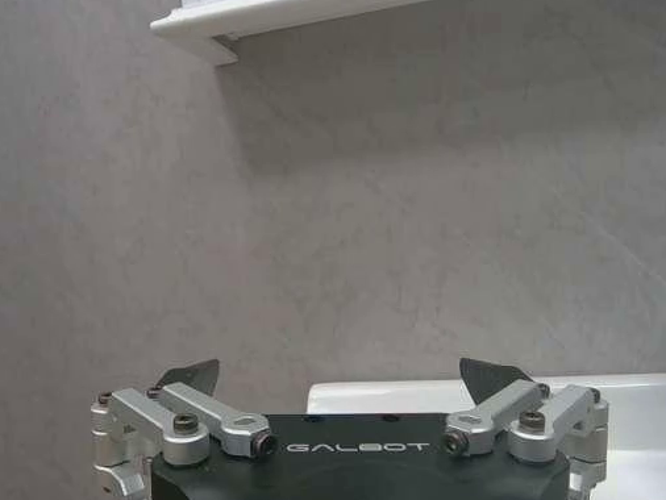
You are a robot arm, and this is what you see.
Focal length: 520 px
- Of pixel (649, 224) and pixel (92, 246), which lies nearer to the camera?
- Closer: pixel (649, 224)
- How far from pixel (538, 170) is pixel (649, 224)? Measure in metres.
- That's roughly 0.115m.
- Figure out the depth difference between pixel (174, 342) and the closer pixel (538, 170)
Measure in metres.
- 0.105m, approximately.
- So how far away from us is pixel (299, 269) in this picture? Measure in metres.
- Estimated at 0.582m.
- Compute the norm of the vector from pixel (299, 269) to pixel (636, 362). Measure in metres.
- Just about 0.357m.
- Estimate how far from the lens pixel (636, 362) is. Measure in metres.
- About 0.524m from the camera.
- Quick one: depth of pixel (300, 298)? Measure in metres.
- It's 0.586m away.
